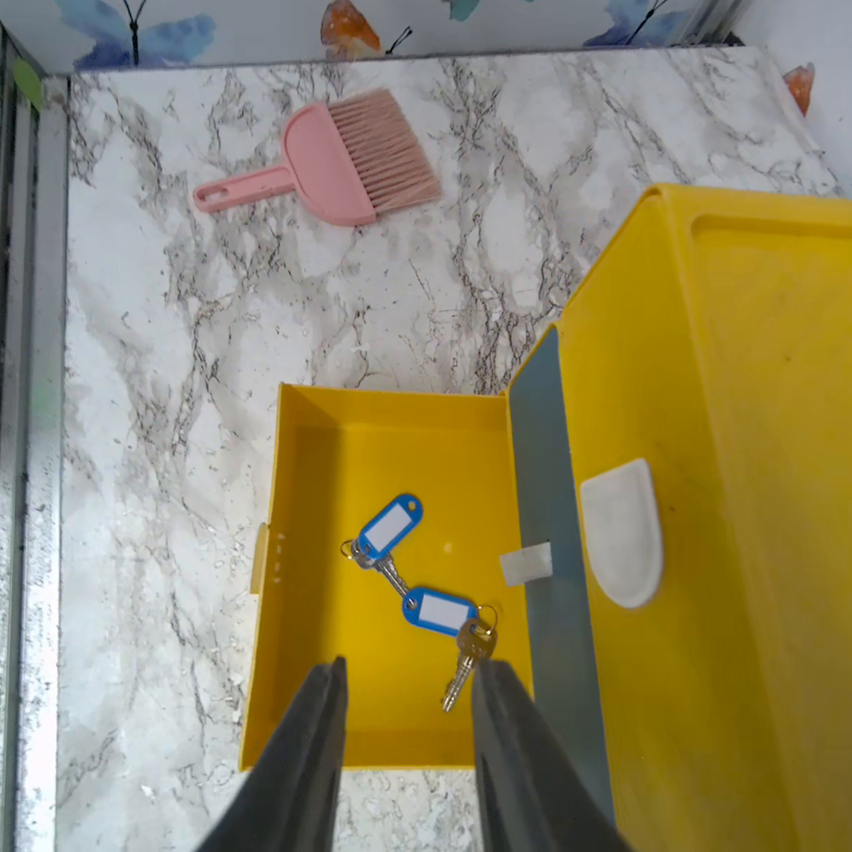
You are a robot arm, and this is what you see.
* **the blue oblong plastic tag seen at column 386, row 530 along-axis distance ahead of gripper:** 0.189 m.
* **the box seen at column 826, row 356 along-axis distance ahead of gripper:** 0.058 m.
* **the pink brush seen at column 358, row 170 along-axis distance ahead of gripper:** 0.382 m.
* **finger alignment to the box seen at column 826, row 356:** Right 0.112 m and up 0.046 m.
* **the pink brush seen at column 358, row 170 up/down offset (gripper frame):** Up 0.086 m.
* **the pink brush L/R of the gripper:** Left.
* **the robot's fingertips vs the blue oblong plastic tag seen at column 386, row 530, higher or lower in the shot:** Lower.
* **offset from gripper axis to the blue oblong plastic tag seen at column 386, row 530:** Left 0.009 m and down 0.111 m.
